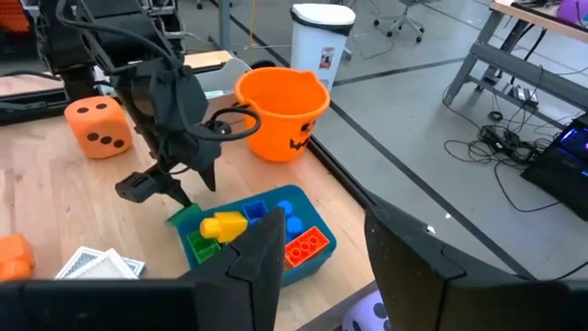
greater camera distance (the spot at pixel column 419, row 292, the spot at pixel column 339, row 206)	The spot at pixel column 339, row 206.
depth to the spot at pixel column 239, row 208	427 mm.
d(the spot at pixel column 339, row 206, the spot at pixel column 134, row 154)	385 mm.
